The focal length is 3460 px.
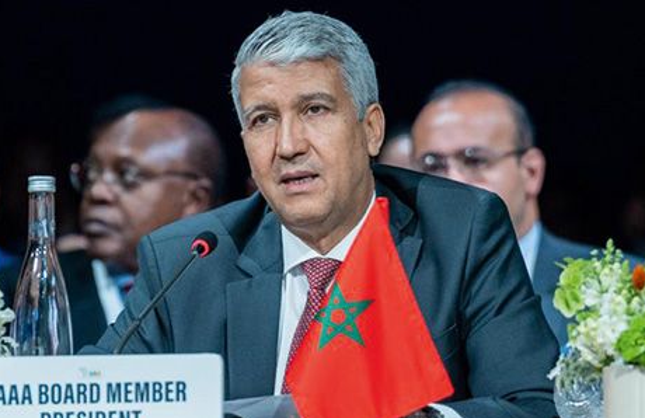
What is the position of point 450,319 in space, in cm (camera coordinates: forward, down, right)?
(587, 19, 22)

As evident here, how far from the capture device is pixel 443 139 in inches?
405

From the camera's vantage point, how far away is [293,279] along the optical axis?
20.1 ft

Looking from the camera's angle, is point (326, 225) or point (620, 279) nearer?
point (620, 279)

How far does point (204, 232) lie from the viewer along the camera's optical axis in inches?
228

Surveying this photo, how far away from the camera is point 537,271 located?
10.2 metres

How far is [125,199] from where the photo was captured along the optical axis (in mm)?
10816

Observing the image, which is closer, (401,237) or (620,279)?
(620,279)

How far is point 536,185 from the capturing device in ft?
34.1

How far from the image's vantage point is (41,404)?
4394mm

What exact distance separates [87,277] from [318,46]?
4921mm

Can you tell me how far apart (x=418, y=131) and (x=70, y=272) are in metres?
1.22

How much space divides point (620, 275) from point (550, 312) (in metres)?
4.53

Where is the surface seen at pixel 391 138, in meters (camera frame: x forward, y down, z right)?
(11.40, -0.23, 0.23)

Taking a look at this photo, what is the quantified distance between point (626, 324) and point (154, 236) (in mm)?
1751

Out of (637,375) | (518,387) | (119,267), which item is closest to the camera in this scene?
(637,375)

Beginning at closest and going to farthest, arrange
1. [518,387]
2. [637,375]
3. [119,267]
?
[637,375] < [518,387] < [119,267]

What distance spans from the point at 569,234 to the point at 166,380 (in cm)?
742

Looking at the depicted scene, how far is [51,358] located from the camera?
14.5ft

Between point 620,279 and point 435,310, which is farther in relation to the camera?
point 435,310

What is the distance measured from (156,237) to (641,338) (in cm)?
179

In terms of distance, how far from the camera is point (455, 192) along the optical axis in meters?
6.19

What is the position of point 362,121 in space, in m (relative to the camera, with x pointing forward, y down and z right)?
(6.06, -0.15, 0.07)
